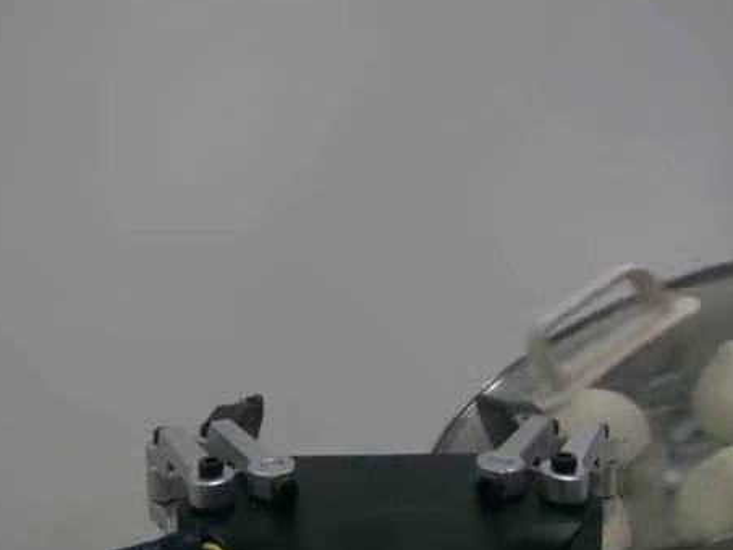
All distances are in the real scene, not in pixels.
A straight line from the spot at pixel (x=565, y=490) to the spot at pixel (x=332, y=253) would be 47.4 cm long.
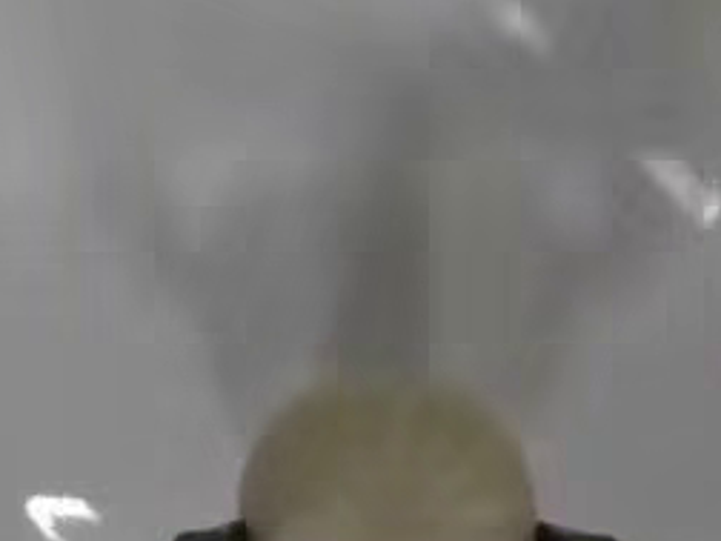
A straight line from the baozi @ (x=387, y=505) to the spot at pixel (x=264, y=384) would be 11.3 cm long.
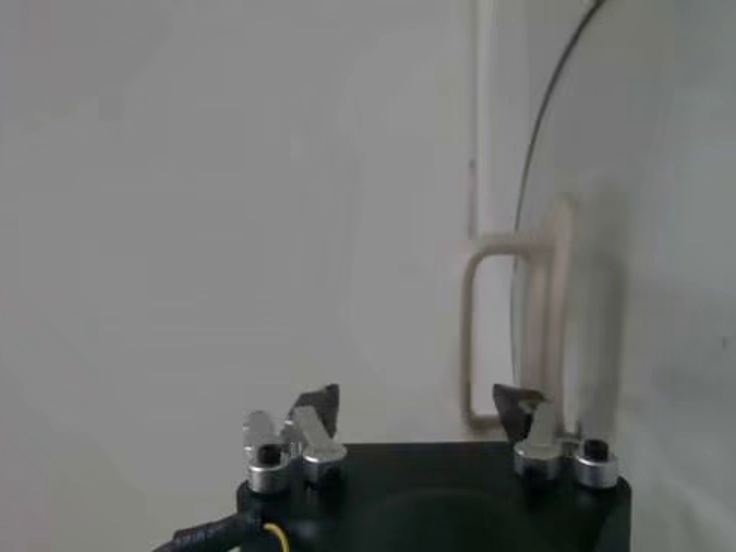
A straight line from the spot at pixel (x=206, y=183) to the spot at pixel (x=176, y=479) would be 31.7 cm long.
